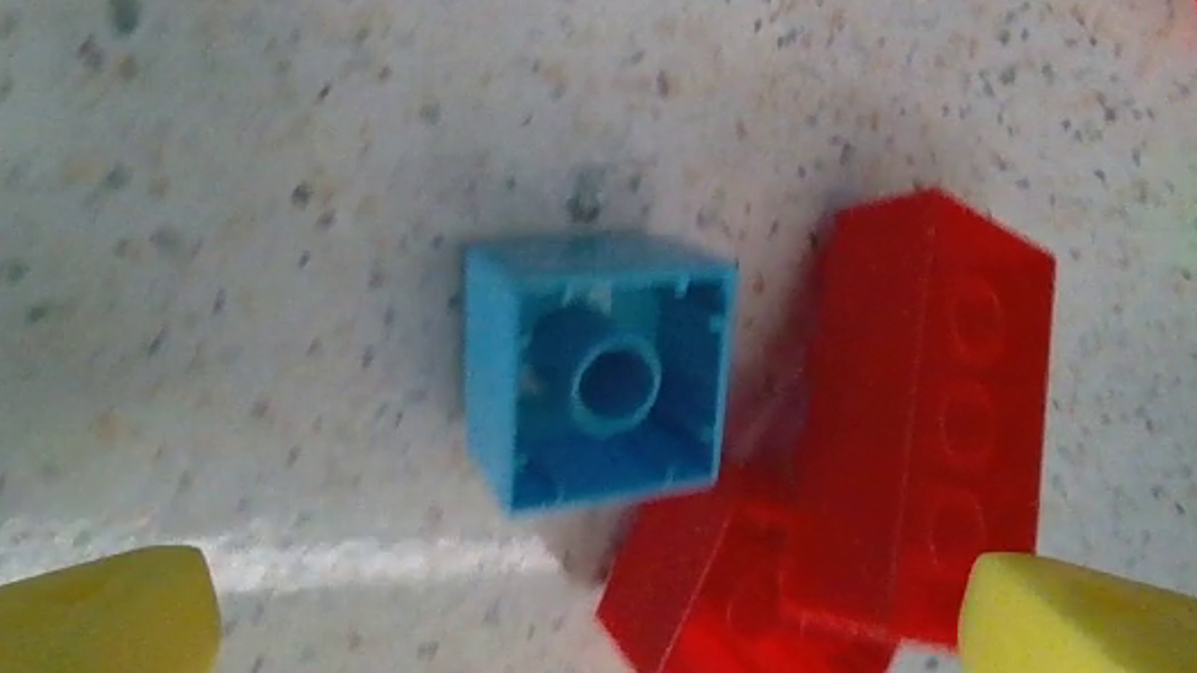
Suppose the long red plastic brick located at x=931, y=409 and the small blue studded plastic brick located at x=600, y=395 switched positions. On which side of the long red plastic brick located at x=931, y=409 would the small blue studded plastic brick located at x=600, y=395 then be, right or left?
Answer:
right
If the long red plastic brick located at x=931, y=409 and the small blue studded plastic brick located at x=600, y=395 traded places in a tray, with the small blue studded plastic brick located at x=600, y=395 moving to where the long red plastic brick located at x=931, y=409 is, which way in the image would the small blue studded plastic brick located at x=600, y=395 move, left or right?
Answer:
right
